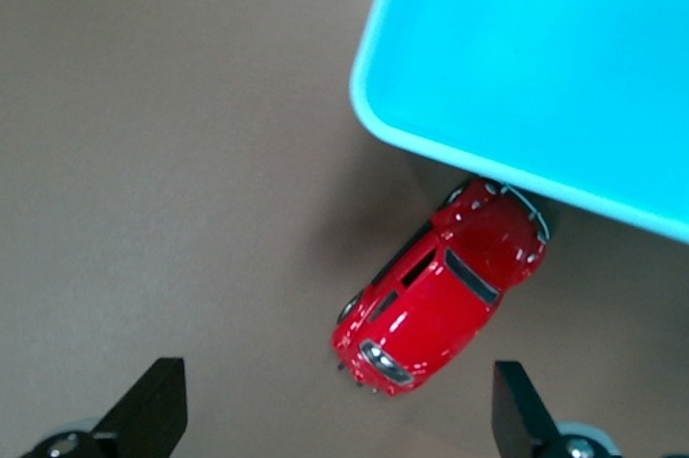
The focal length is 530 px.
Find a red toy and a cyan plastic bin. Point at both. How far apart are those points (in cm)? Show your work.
Red toy: at (440, 289), depth ≈ 21.7 cm
Cyan plastic bin: at (587, 31), depth ≈ 23.8 cm
Offset across the image ≈ 13.3 cm
Depth offset = 23.8 − 21.7 = 2.1 cm
Straight-line distance = √(offset across the image² + depth offset²) = √(13.3² + 2.1²) = 13.5 cm
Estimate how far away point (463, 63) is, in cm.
23.6
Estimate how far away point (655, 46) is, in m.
0.240
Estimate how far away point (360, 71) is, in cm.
13.7
